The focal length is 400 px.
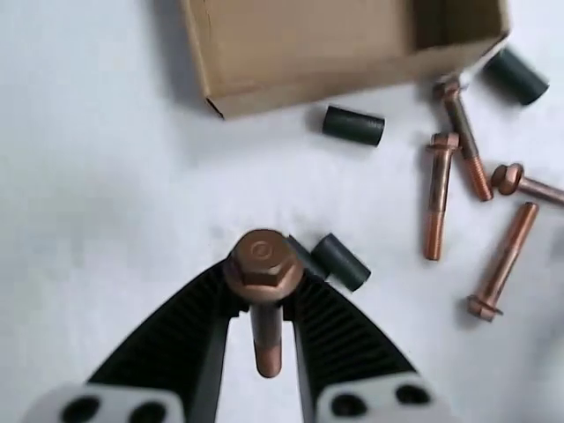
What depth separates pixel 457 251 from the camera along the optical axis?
246mm

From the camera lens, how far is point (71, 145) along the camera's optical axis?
258 millimetres

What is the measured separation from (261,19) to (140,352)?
21.9cm

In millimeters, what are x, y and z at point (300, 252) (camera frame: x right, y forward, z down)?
(11, 240, 25)

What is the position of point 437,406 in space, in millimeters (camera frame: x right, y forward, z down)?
(29, 73, 36)

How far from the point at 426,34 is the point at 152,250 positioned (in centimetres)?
21.7

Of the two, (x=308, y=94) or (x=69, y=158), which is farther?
(x=69, y=158)

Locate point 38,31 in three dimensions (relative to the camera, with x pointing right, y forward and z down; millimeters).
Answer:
(-158, 258, -117)

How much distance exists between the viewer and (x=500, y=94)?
0.245 meters

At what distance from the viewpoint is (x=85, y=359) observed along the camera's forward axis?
256 mm

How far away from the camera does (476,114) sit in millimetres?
246

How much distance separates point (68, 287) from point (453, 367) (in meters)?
0.247

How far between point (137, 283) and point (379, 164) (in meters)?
0.171

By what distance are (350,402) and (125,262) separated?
21.2cm

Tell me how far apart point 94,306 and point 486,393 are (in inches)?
9.83

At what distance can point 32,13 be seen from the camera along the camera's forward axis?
25.8cm

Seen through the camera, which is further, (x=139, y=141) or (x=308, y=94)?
(x=139, y=141)

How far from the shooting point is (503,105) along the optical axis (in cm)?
24.5

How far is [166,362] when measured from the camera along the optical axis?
8.8cm

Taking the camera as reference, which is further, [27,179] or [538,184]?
[27,179]

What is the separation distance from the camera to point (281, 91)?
211 millimetres
